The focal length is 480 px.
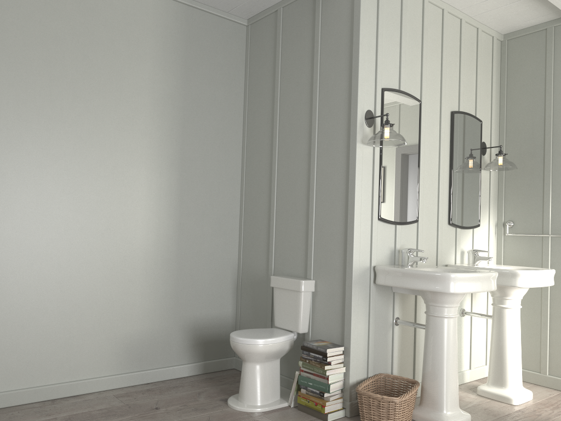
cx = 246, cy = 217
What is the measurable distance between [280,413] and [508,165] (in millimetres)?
2454

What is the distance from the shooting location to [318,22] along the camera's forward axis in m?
3.24

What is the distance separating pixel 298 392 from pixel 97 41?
8.49ft

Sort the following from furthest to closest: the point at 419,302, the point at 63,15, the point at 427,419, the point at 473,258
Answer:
the point at 473,258 → the point at 419,302 → the point at 63,15 → the point at 427,419

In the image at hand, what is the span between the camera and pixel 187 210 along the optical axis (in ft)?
11.7

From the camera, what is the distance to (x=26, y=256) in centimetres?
291

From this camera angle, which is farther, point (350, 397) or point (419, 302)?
point (419, 302)

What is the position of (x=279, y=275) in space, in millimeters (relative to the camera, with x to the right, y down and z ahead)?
(235, 408, 3447)

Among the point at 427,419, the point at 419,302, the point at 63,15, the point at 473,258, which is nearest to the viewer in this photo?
the point at 427,419

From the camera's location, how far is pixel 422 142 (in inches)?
131

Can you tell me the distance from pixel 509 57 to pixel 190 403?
364cm

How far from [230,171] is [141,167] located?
2.46 feet

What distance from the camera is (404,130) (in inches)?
126

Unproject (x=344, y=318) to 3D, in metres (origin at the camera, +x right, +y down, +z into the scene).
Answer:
(0.59, 0.61, 2.93)

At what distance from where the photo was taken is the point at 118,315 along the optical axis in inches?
128

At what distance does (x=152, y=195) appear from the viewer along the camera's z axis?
3.40 m

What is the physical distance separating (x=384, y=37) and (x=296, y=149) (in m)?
0.91

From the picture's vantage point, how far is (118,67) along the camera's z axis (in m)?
3.26

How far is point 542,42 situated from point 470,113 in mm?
811

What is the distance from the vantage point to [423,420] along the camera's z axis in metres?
2.81

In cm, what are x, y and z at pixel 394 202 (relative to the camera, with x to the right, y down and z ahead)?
(95, -10, 312)

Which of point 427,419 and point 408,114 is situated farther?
point 408,114

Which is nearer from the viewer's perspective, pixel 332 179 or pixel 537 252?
pixel 332 179
